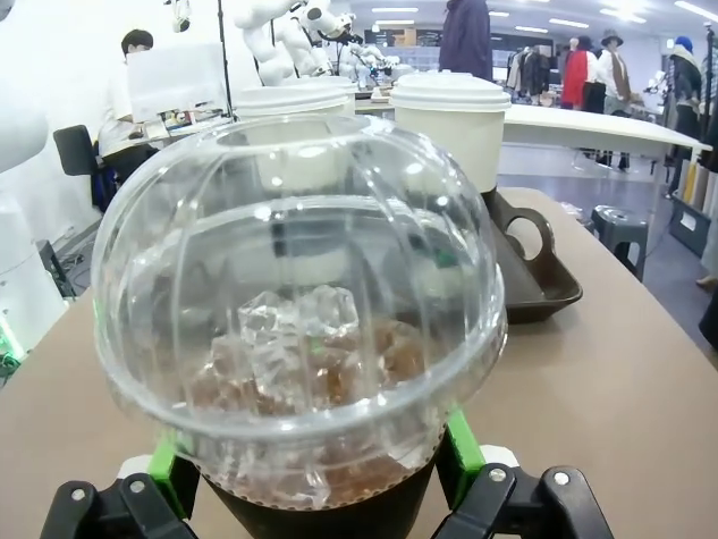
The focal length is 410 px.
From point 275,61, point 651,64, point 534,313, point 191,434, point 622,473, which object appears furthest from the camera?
point 651,64

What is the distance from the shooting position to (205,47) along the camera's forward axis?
1.960 metres

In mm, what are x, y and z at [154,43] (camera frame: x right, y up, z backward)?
(-1257, 1404, -2055)

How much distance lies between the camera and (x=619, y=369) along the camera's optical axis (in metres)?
0.246

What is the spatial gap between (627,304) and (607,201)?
3.394 m

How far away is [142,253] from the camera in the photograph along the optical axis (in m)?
0.078

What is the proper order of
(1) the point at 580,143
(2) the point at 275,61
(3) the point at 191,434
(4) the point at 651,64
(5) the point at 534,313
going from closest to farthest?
(3) the point at 191,434
(5) the point at 534,313
(1) the point at 580,143
(2) the point at 275,61
(4) the point at 651,64

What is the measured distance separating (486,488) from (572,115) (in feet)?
6.677

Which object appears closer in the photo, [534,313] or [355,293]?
[355,293]

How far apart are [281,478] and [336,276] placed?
42 mm

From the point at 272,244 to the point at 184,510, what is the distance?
77 mm

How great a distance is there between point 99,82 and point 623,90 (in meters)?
5.084

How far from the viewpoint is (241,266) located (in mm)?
78

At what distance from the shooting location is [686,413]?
0.646ft

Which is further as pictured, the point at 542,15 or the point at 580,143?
the point at 542,15

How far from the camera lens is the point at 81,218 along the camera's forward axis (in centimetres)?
288.5

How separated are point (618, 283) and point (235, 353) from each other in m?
0.387

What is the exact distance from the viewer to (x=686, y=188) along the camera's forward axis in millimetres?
2273

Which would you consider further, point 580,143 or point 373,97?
point 373,97

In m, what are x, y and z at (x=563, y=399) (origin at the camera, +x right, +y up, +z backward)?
(0.130, -0.082, -0.230)

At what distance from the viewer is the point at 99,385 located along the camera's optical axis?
26.2 cm

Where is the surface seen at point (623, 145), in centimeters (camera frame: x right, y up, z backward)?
(110.8, 52.7, -142.6)

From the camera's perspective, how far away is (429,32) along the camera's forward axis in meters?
5.048
